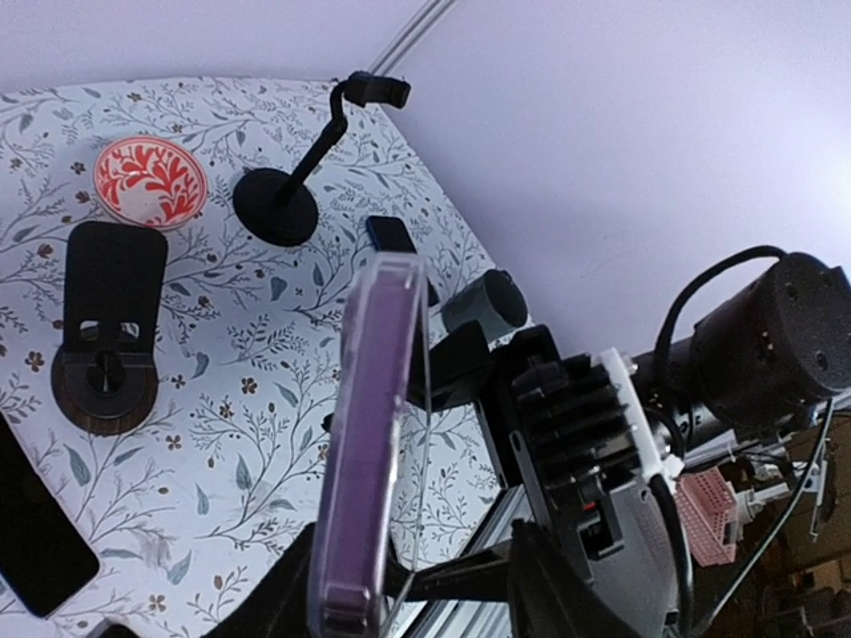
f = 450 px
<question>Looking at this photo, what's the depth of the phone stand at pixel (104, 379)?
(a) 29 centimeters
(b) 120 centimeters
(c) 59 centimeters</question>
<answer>(a) 29 centimeters</answer>
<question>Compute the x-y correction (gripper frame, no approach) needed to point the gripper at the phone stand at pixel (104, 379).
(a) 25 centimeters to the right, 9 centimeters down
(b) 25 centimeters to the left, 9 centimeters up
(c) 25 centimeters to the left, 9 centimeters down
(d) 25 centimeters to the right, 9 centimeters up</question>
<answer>(c) 25 centimeters to the left, 9 centimeters down</answer>
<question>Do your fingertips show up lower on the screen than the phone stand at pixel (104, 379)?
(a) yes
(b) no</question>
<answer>(a) yes</answer>
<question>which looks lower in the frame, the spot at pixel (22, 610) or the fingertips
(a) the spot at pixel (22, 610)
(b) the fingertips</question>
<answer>(a) the spot at pixel (22, 610)</answer>
